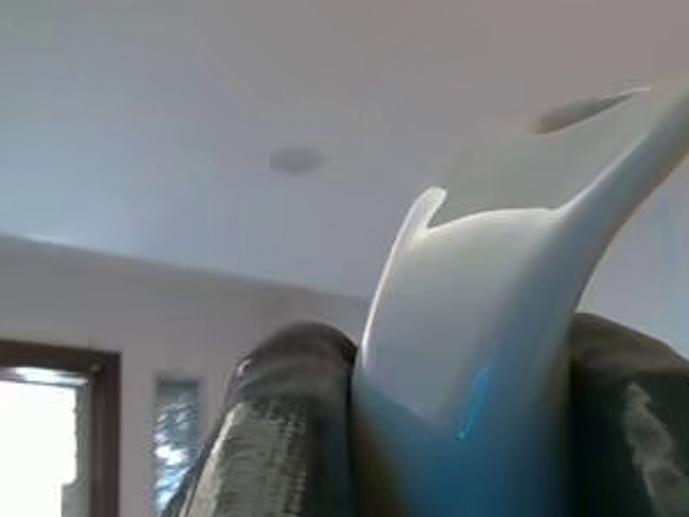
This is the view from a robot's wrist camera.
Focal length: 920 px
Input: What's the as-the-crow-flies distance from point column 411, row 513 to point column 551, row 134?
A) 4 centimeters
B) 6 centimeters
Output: A
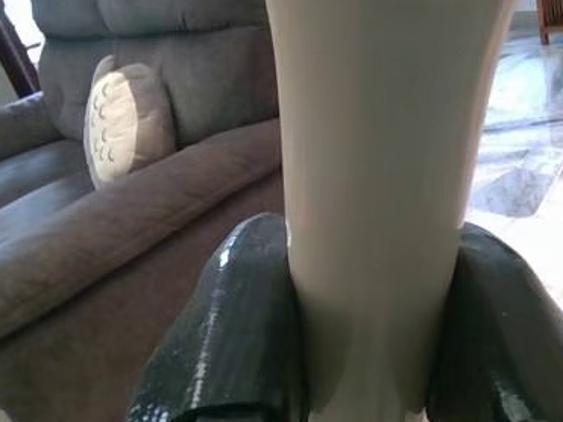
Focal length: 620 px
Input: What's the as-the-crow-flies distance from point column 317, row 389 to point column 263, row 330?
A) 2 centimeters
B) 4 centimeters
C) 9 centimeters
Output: A
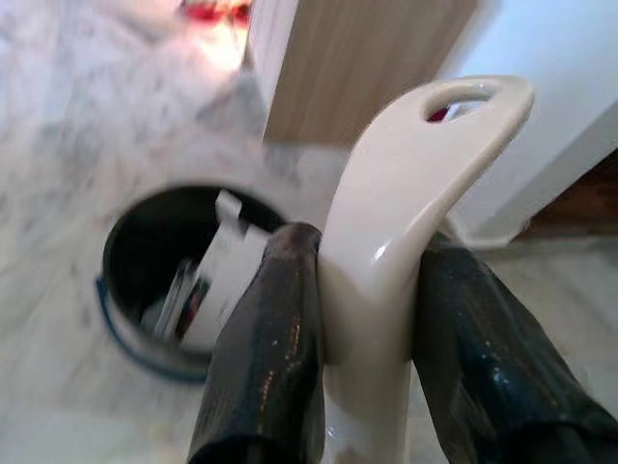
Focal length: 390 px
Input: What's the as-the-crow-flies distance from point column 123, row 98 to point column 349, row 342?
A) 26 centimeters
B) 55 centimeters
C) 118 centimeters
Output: C
